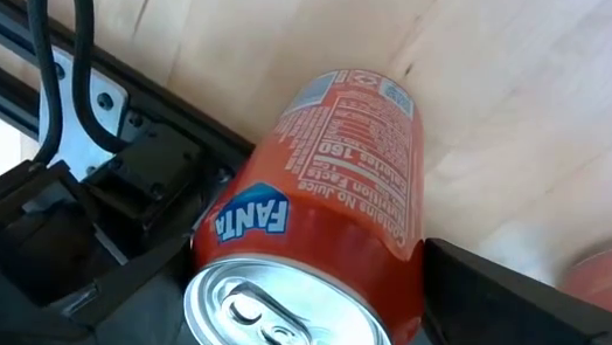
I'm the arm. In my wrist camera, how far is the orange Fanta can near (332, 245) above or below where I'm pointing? up by 1.6 cm
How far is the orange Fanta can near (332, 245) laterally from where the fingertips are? right by 0.6 cm
